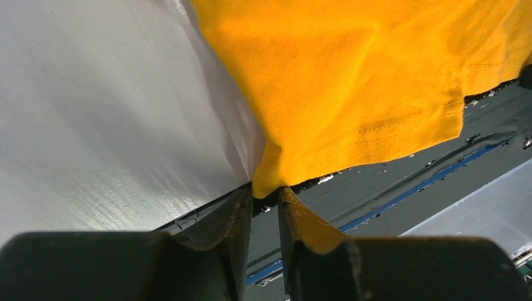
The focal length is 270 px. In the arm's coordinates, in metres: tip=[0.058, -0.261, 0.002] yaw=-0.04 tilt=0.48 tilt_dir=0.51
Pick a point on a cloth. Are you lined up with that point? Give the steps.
Cloth: pixel (355, 71)
Spot straight below the gripper: (258, 183)
Offset right in the picture ≈ 0.042 m
Offset up in the picture ≈ 0.061 m
Picture right, in the arm's axes = (cos(yaw), sin(yaw)) = (cos(-0.04), sin(-0.04)) = (0.999, -0.040)
Picture up, in the arm's axes = (-sin(yaw), cos(yaw)) = (0.040, 0.999)
Move = offset right * picture right + offset up * picture up = 0.042 * (0.999, -0.040) + 0.061 * (0.040, 0.999) = (0.044, 0.059) m
Target = tip + move = (0.058, -0.261) + (0.044, 0.059) = (0.102, -0.202) m
Length of the move = sqrt(0.044^2 + 0.059^2) = 0.074 m
Lined up (within 0.02 m)? 0.074 >= 0.02, so no
